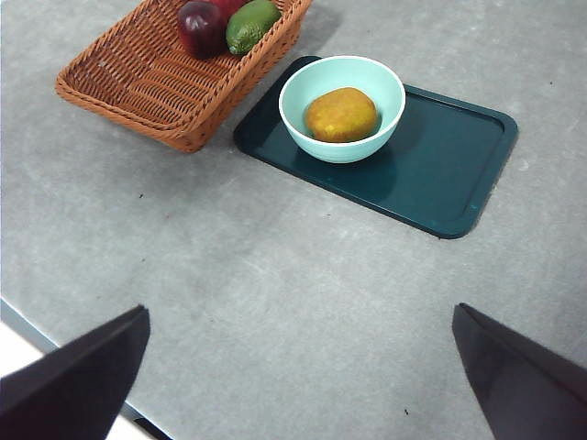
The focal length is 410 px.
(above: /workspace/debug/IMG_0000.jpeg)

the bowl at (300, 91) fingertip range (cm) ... 35
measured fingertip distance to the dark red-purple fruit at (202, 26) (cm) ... 45
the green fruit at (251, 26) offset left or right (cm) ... left by 6
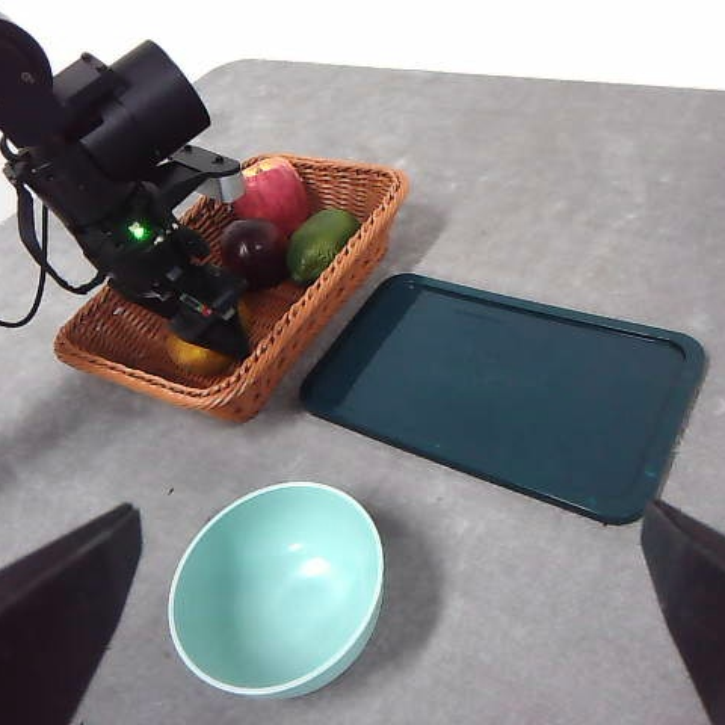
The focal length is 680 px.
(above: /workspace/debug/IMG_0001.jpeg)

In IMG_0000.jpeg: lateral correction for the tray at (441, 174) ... right
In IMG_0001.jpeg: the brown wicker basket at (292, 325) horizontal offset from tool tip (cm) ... left by 7
